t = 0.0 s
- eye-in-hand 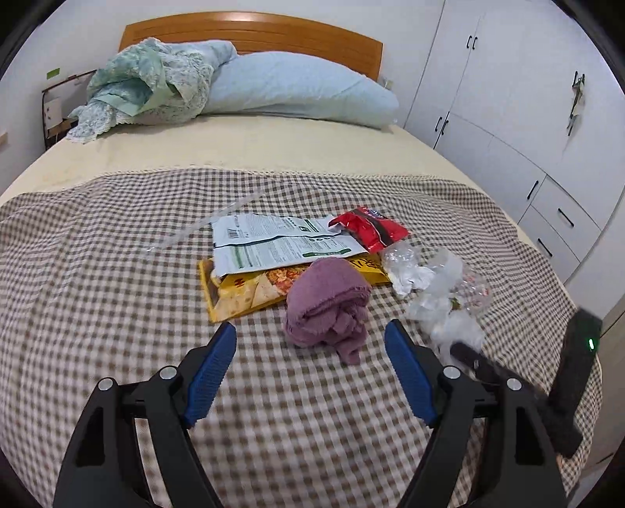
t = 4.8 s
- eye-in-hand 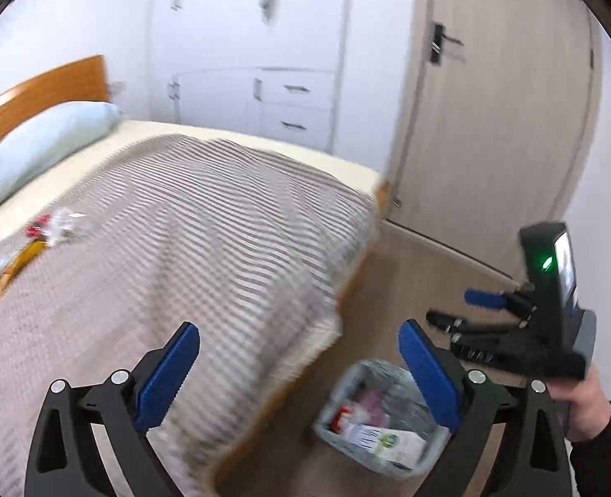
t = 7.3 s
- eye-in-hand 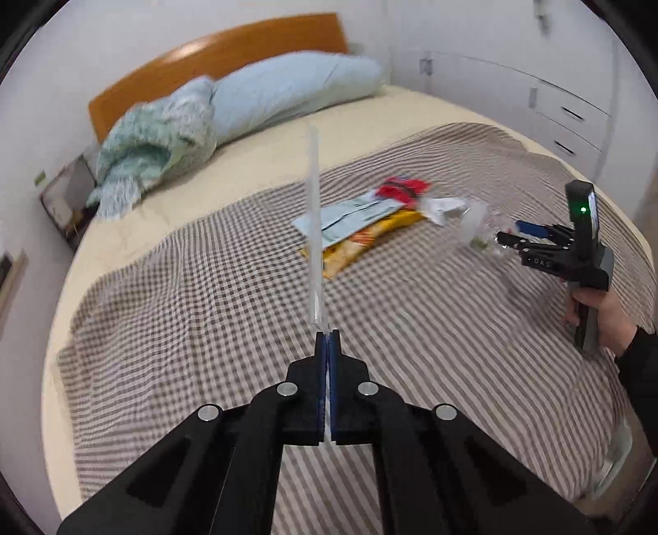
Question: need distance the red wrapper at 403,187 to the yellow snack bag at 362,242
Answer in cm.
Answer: Approximately 14.1 centimetres.

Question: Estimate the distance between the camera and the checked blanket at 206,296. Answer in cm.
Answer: Approximately 35.5 centimetres.

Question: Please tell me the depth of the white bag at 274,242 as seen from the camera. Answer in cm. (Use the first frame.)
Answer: It's 27.1 centimetres away.

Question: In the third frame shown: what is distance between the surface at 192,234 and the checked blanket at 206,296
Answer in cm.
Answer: Roughly 19.6 centimetres in a straight line.

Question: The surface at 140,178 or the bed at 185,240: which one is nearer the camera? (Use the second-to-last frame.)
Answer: The bed at 185,240, it seems.

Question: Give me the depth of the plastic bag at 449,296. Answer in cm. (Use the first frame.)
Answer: Depth: 23.0 centimetres.

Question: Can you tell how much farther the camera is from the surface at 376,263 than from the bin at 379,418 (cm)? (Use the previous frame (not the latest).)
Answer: Roughly 58.1 centimetres.

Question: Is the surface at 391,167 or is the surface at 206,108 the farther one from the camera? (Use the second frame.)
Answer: The more distant is the surface at 206,108.

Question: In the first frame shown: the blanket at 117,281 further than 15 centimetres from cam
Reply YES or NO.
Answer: YES

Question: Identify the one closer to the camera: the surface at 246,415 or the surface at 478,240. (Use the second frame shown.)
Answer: The surface at 246,415 is nearer.

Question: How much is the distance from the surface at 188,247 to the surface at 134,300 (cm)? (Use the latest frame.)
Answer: They're about 15.0 centimetres apart.

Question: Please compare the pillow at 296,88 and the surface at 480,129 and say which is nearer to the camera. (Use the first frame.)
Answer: The pillow at 296,88 sits closer.

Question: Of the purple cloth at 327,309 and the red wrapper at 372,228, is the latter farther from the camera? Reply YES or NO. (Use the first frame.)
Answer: YES

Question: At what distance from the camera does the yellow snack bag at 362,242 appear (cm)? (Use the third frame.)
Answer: That's 37.4 centimetres.

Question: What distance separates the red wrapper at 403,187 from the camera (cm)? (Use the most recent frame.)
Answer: 41.4 centimetres, roughly.

